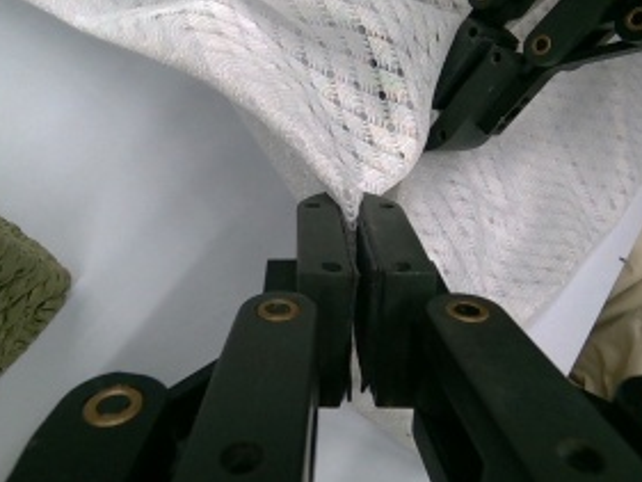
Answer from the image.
The camera sees the spot at (339,252) at a depth of 3.5 inches.
The camera is separated from the spot at (501,199) by 7.0 inches.
The straight-line distance between the spot at (339,252) and the spot at (501,199) is 4.2 inches.
The picture puts the spot at (35,42) at a depth of 6.4 inches.
Seen from the camera, of the spot at (149,179) and the spot at (615,172) the further one is the spot at (615,172).
Taking depth into account, the spot at (44,227) and the spot at (615,172) are 7.9 inches apart.
The spot at (35,42) and the spot at (149,179) sit about 2.5 inches from each other.
